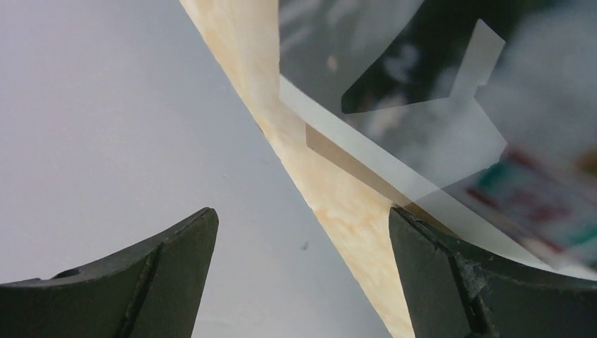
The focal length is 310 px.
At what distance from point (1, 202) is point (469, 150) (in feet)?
0.79

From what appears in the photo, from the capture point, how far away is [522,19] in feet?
0.22

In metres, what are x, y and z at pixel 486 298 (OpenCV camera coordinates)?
(0.041, 0.029, 0.068)

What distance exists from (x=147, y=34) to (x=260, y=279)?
0.21 meters

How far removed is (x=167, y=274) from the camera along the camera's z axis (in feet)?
0.30

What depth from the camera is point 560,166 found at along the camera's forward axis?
0.266 ft

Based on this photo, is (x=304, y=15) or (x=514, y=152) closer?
(x=514, y=152)

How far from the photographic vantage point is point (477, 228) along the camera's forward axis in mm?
116

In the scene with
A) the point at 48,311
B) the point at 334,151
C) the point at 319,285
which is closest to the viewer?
the point at 48,311

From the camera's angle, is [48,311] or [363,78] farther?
[363,78]

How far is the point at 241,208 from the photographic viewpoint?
25.2cm

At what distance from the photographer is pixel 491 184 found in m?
0.10

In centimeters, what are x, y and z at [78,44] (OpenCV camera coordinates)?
(-14.3, -7.9, 19.1)

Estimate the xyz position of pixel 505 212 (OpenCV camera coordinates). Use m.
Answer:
(0.069, 0.015, 0.103)

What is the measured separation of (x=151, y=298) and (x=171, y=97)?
0.17m

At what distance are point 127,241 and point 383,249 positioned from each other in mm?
171

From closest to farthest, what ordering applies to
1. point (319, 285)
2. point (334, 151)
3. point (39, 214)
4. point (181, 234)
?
point (181, 234)
point (334, 151)
point (39, 214)
point (319, 285)

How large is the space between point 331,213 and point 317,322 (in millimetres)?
156

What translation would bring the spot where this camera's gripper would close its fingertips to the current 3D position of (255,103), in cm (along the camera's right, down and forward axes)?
(-2.9, -5.8, 3.2)

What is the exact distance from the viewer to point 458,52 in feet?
0.27

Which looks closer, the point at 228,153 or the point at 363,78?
the point at 363,78

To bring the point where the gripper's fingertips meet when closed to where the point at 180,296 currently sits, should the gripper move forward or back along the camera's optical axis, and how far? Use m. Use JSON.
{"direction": "back", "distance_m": 0.049}

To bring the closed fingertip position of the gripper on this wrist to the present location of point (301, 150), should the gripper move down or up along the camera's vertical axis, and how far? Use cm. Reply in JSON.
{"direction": "up", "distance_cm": 3.0}

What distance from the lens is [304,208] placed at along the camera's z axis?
0.29 metres

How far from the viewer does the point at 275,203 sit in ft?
0.88

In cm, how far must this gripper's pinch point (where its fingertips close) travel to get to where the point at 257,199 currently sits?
11.7
